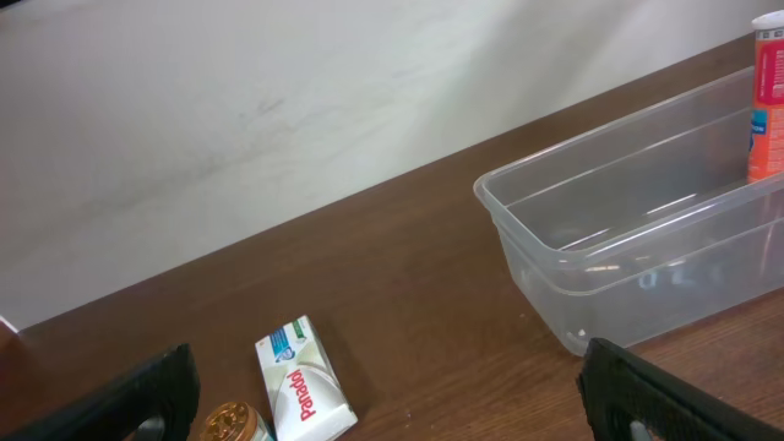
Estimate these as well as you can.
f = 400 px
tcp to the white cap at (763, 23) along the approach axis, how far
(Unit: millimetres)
~259 mm
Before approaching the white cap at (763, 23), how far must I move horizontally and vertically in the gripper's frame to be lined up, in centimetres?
right: 28 cm; up: 8 cm
